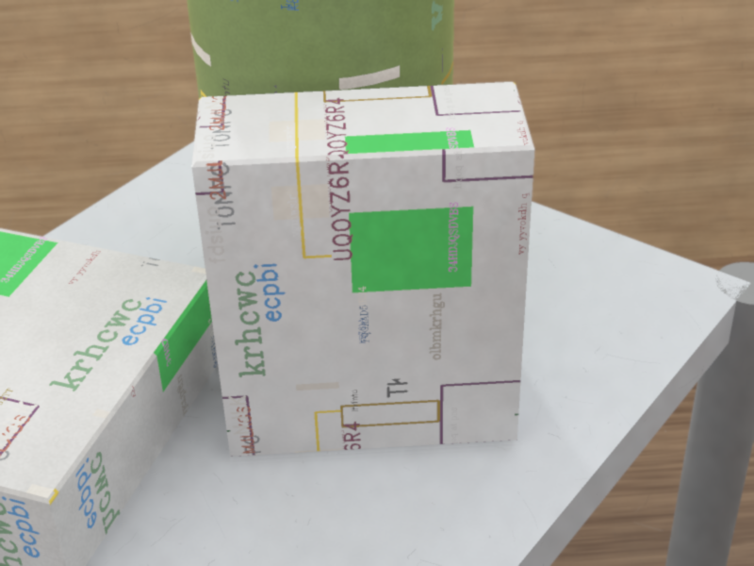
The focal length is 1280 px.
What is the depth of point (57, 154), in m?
0.87
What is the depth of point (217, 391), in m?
0.33
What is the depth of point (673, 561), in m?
0.43
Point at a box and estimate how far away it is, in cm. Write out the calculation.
Position in the image: (366, 264)
Edges: (206, 277), (527, 261)
Size in pixels = √((527 - 206)² + (277 - 261)²) = 321 px
Real size ≈ 7.0 cm
Depth = focal length × real size / size in pixels = 1280 × 7.0 / 321 = 27.9 cm
